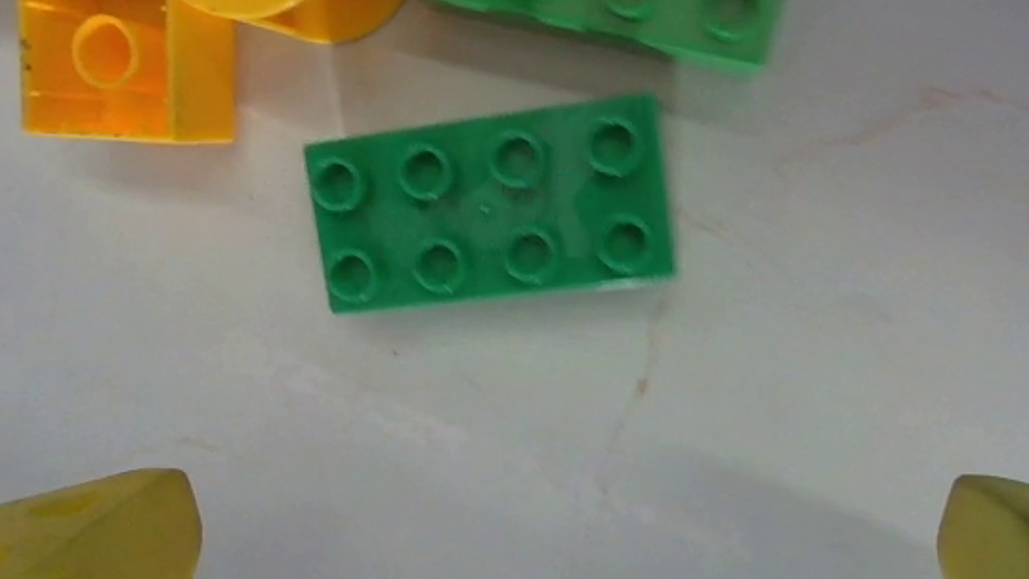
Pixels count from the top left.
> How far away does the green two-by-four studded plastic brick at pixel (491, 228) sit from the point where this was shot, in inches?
I'd say 5.0in.
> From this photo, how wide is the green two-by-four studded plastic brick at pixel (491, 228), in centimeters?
Close to 3.0cm.
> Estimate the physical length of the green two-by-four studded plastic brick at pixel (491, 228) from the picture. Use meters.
I make the green two-by-four studded plastic brick at pixel (491, 228) about 0.062m.
